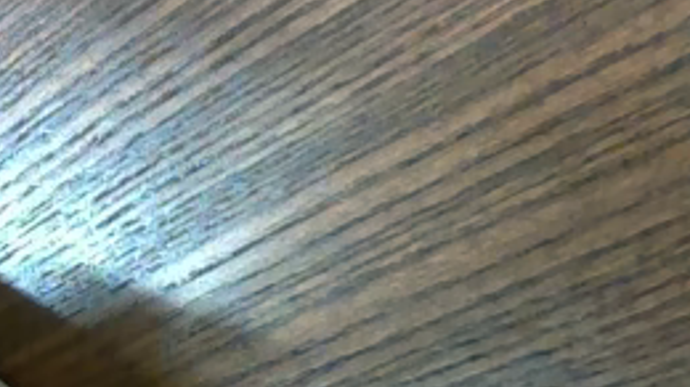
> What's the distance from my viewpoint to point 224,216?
Approx. 107 millimeters
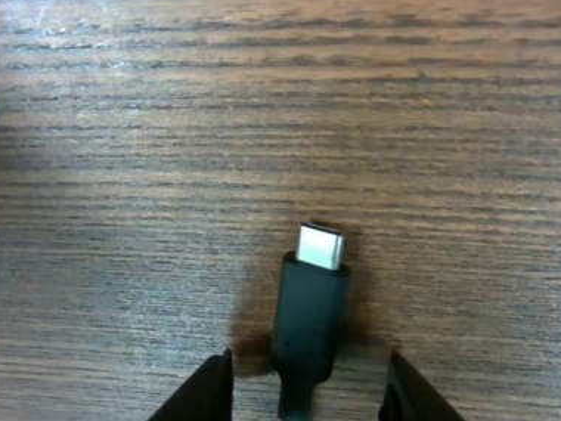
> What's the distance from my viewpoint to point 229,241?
Approx. 90 millimeters
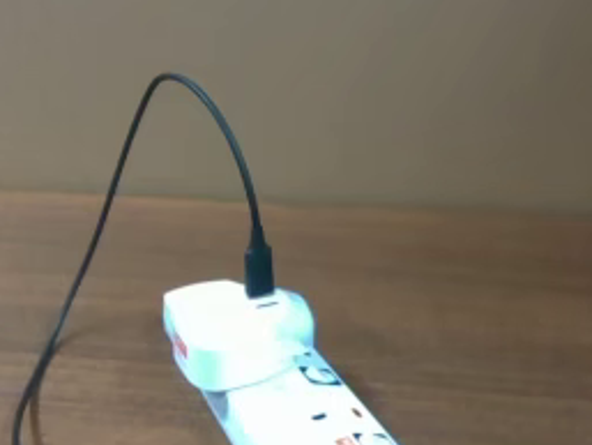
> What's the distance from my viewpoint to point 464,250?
Approx. 574 millimeters
